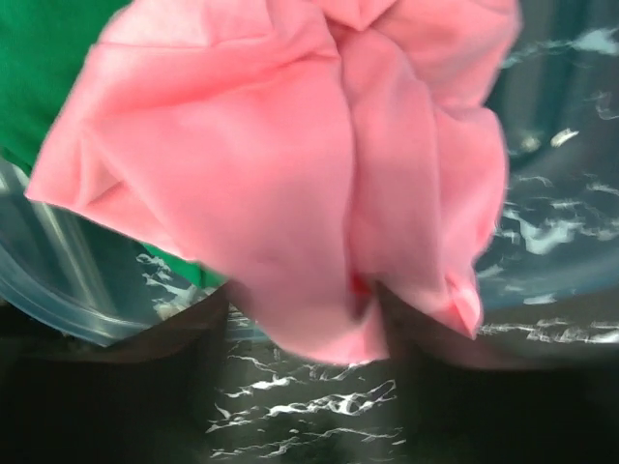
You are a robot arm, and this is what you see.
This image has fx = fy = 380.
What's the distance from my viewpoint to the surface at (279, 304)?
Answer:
6.1 in
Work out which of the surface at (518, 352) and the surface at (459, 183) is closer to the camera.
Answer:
The surface at (459, 183)
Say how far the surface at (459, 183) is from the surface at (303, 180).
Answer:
2.7 in
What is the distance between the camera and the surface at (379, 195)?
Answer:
5.9 in
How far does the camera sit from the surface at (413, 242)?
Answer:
6.1 in
